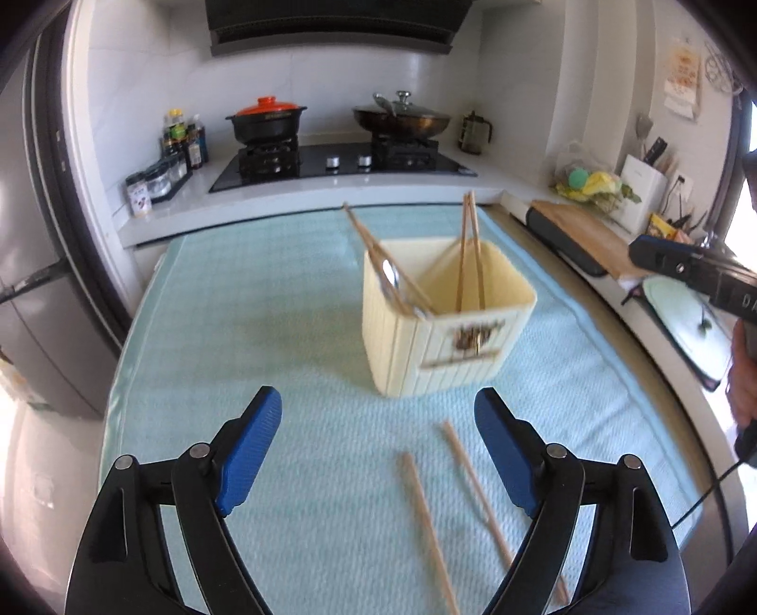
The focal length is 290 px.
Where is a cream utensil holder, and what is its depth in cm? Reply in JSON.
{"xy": [450, 349], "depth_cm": 26.2}
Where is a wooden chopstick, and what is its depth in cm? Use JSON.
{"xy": [408, 468], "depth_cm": 25.5}
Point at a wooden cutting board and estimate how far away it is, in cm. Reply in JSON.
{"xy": [574, 221], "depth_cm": 55.3}
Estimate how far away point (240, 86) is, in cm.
74.4
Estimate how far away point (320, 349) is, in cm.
35.9
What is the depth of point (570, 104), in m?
0.609
